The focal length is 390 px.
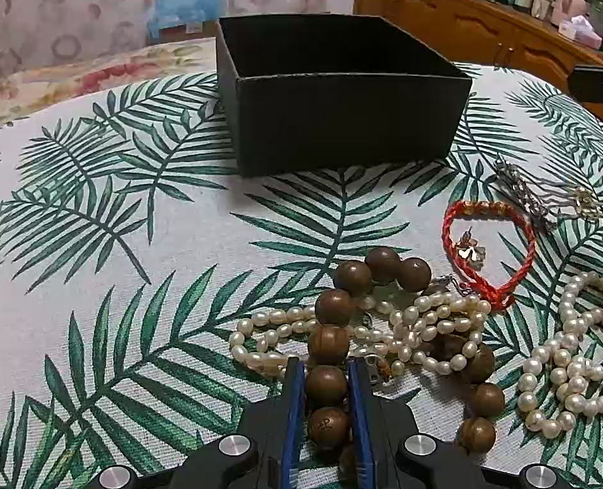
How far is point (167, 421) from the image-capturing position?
114 millimetres

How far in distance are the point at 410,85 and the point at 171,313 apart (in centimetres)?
15.4

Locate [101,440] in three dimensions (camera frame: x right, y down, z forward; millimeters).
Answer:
(-68, 63, 107)

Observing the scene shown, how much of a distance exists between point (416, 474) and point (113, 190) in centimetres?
19.2

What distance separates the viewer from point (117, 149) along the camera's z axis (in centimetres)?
22.0

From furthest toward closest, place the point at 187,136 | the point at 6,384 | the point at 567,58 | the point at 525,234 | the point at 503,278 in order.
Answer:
the point at 567,58 > the point at 187,136 > the point at 525,234 > the point at 503,278 > the point at 6,384

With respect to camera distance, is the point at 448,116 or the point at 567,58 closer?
the point at 448,116

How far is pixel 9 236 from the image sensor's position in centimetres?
16.7

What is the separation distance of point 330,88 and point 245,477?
162 mm

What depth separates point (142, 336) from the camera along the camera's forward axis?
136 millimetres

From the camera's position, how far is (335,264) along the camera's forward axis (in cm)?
16.6

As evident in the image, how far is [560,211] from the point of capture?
0.678ft

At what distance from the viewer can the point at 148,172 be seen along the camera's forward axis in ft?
0.670

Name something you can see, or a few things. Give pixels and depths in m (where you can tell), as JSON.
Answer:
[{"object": "black open box", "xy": [341, 120], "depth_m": 0.189}, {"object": "silver hairpin", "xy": [545, 196], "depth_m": 0.216}, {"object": "brown wooden bead bracelet", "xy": [328, 343]}, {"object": "red cord bracelet", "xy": [488, 247]}]

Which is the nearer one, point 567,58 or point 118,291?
point 118,291

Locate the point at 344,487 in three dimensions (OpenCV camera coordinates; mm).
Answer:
(12, 74, 103)

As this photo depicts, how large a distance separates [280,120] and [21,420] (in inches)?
6.69

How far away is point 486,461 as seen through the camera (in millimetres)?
107
